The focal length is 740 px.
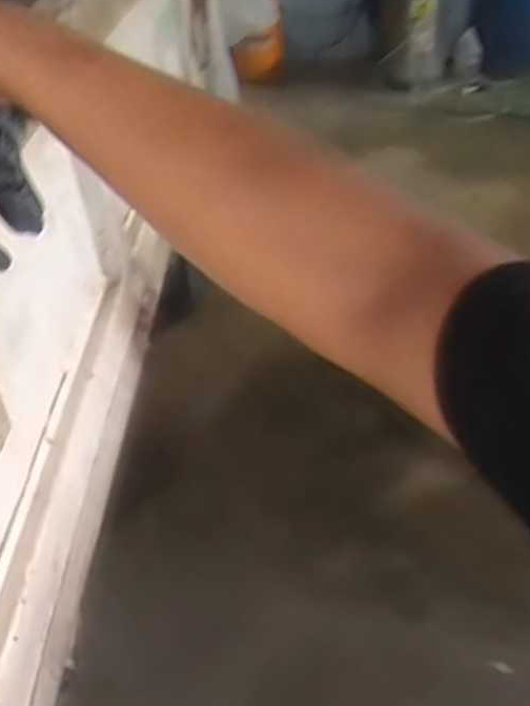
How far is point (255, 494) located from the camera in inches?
89.23

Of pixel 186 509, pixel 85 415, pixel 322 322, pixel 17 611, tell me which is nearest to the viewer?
pixel 322 322

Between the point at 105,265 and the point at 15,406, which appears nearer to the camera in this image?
the point at 15,406

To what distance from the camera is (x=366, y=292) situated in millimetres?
350

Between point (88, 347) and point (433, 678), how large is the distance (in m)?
1.14

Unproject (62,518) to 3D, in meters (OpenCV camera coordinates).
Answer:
(-0.185, 0.150, 0.683)

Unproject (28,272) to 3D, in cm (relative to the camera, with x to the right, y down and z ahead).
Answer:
(-23.8, -8.1, 73.6)

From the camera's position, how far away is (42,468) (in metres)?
0.70

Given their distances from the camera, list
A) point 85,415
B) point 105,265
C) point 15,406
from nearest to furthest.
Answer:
point 15,406, point 85,415, point 105,265

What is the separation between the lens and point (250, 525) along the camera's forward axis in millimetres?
2310

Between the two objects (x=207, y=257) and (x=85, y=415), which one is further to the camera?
(x=85, y=415)

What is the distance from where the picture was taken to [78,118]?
1.212ft

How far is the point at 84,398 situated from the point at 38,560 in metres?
0.21

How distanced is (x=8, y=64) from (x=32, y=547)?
0.42 metres

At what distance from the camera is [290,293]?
0.36 m

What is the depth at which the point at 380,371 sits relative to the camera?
354mm

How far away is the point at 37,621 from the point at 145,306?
48.4 centimetres

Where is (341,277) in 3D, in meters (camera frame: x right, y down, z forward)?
(0.036, -0.036, 0.353)

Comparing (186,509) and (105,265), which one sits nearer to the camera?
(105,265)

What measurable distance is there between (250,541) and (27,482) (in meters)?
1.72

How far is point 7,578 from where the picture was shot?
60.5 cm

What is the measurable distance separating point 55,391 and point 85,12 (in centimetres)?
45.0

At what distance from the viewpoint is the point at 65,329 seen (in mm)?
812
